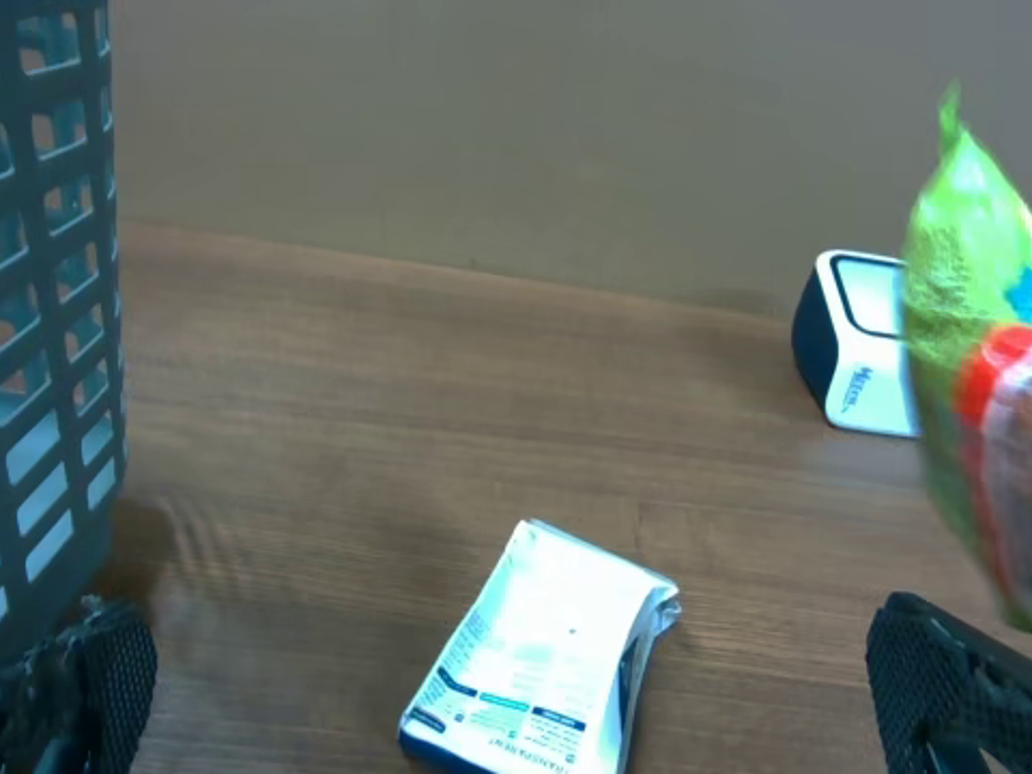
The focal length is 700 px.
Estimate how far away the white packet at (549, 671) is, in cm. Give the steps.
True size ≈ 7.2 cm
Edge pixels: (458, 630), (634, 709)
Apparent size = √((634 - 458)² + (709 - 630)²) = 193 px
Depth = focal length · true size / apparent size = 700 · 7.2 / 193 = 26.1 cm
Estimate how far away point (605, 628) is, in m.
0.276
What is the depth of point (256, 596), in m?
0.302
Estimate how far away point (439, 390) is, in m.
0.458
